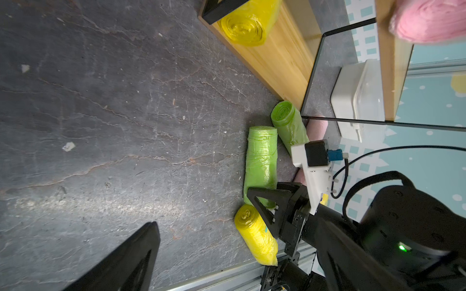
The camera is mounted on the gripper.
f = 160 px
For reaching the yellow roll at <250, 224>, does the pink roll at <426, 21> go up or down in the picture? Down.
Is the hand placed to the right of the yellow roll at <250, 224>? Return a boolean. False
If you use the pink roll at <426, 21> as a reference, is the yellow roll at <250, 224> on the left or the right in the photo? Left.
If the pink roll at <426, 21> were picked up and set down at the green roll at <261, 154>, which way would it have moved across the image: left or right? Left.
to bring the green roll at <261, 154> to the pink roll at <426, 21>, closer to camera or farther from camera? Closer.
